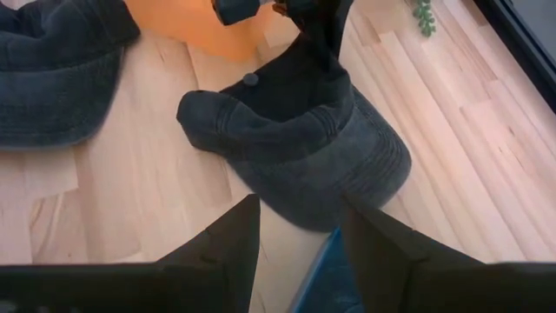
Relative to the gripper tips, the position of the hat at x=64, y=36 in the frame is higher.
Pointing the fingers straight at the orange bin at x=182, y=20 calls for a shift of 11 cm left and 9 cm up.
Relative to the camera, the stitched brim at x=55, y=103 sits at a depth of 27 cm.
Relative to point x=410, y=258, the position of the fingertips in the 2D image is higher.
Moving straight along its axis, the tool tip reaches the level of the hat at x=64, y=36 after 20 cm.
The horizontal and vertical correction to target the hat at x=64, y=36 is 22 cm left and 7 cm up.
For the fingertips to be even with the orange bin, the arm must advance 24 cm.
